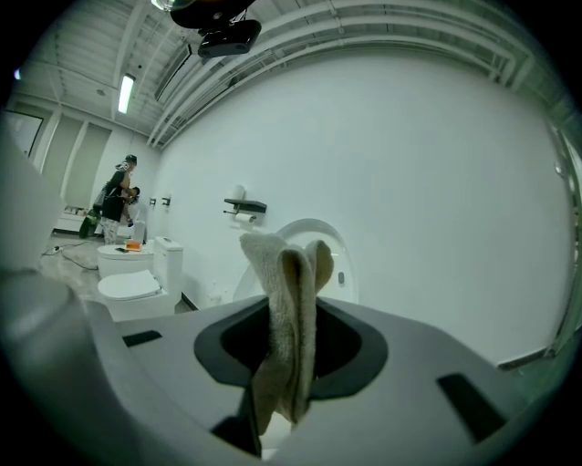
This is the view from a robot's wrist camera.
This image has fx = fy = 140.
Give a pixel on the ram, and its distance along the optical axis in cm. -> I can't spot any ram.
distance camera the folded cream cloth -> 8.7 cm
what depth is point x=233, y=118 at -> 108.0 cm
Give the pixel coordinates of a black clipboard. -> I can't spot any black clipboard.
